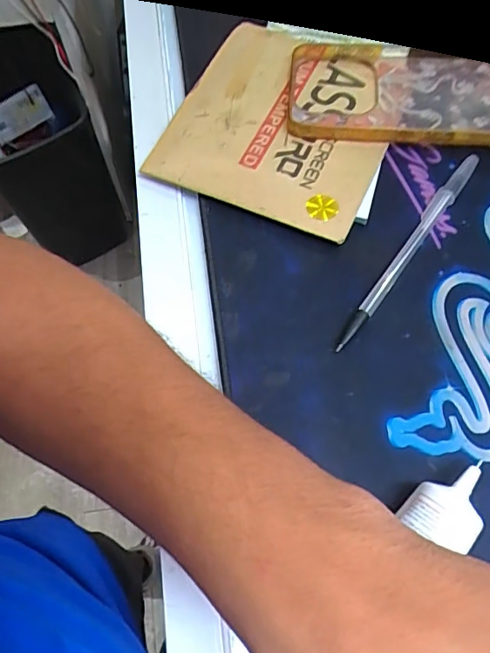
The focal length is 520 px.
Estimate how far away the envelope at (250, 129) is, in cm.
34.3
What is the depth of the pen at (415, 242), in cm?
30.5
